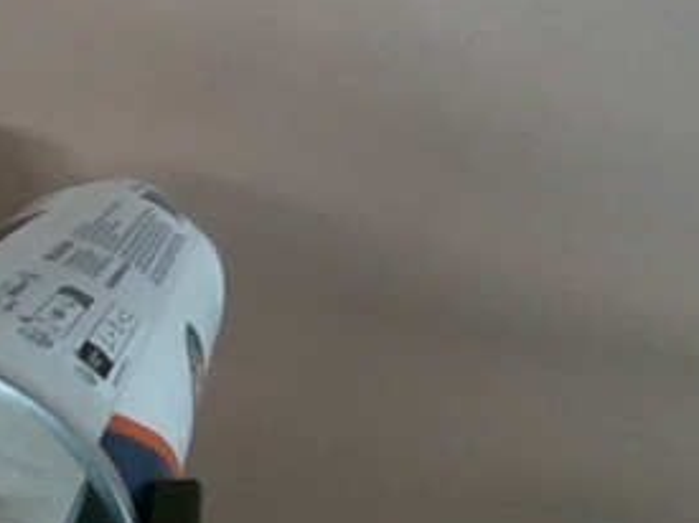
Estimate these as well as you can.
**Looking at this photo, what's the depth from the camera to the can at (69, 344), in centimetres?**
16.7 centimetres

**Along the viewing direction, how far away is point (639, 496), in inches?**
22.8 inches

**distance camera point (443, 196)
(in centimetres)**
44.9 centimetres

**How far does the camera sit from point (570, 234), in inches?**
19.2 inches

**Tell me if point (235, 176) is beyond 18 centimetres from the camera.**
Yes

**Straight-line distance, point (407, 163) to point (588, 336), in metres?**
0.147 metres

